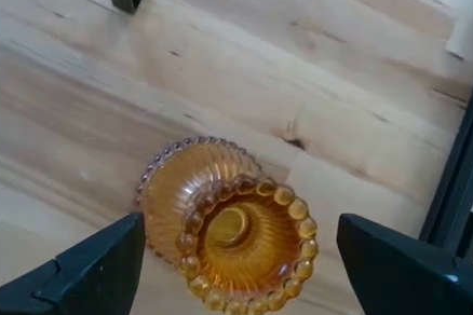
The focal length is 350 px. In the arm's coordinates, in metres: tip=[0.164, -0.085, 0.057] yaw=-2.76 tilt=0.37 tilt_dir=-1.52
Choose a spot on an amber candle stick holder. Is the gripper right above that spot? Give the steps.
Amber candle stick holder: at (231, 226)
Going straight down, the gripper lands at: (243, 222)
Offset right in the image ≈ -0.004 m
Offset up in the image ≈ -0.001 m
Image right, in the arm's axes = (cos(yaw), sin(yaw)) = (cos(-2.76), sin(-2.76)) = (-0.928, -0.372)
Image up, in the arm's axes = (-sin(yaw), cos(yaw)) = (0.372, -0.928)
Move = offset right * image right + offset up * image up = -0.004 * (-0.928, -0.372) + (-0.001) * (0.372, -0.928) = (0.003, 0.002) m
Target = tip + move = (0.164, -0.085) + (0.003, 0.002) = (0.167, -0.083) m
Distance to move = sqrt(0.003^2 + 0.002^2) = 0.004 m
Lined up (within 0.02 m)? 0.004 < 0.02, so yes
